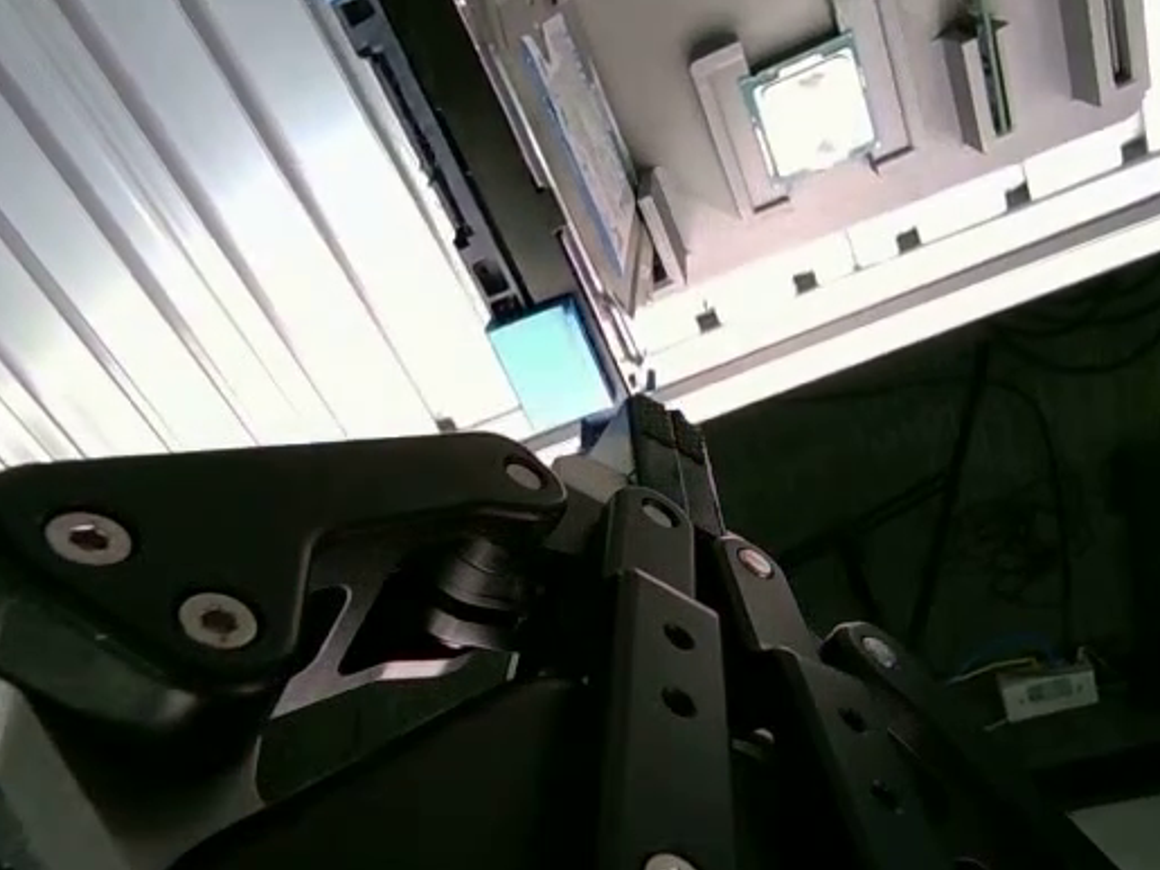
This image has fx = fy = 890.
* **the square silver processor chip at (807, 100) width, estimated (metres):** 0.036
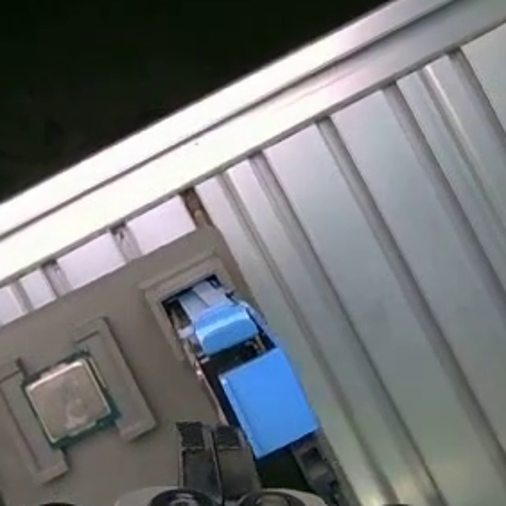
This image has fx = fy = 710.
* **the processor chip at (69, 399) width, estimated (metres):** 0.035
